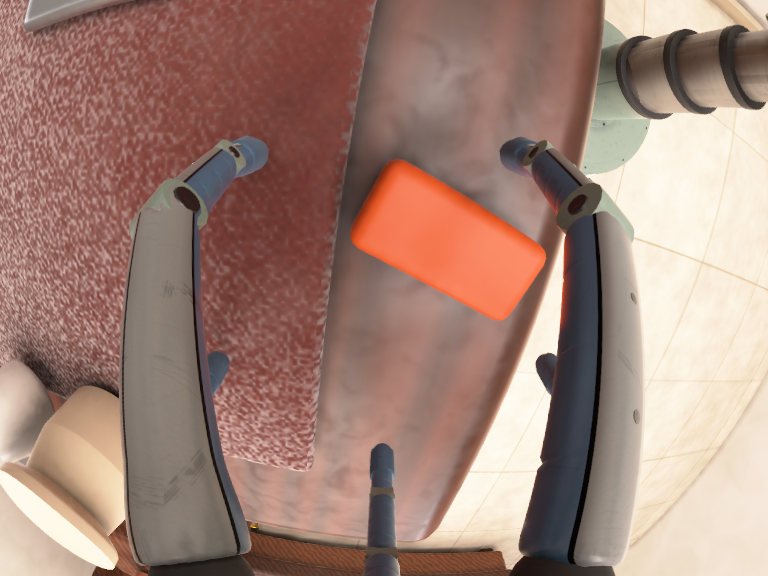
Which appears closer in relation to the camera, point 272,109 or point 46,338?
point 272,109

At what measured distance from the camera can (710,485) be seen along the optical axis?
1588 mm

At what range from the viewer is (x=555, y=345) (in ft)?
4.01

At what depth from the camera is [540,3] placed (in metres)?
0.14

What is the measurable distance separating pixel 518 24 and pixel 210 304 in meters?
0.24

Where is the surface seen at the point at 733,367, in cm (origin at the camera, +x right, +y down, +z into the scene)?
(205.9, 46.8, 133.2)

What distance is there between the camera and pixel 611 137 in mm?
691

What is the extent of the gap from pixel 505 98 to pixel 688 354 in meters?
1.85

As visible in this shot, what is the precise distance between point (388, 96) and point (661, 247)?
4.580ft

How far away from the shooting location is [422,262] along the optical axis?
17.5cm

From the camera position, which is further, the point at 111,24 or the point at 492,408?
the point at 492,408

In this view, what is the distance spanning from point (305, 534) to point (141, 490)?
2.28 m

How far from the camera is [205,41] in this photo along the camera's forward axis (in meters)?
0.14

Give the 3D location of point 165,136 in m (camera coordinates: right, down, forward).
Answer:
(-0.118, -0.082, 0.155)

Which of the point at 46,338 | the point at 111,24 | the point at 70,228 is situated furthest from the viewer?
the point at 46,338

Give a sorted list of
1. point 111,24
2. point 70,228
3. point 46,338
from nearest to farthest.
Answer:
point 111,24, point 70,228, point 46,338

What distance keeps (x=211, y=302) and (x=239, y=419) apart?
0.09 metres

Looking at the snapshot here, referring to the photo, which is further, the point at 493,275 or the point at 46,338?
the point at 46,338

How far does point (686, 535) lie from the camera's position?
159.9 cm

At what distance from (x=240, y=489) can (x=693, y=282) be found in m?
1.71

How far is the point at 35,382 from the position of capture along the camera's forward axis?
0.19 m

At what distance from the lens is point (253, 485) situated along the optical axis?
29.1 cm

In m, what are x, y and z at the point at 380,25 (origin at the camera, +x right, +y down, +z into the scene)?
(-0.002, -0.141, 0.155)
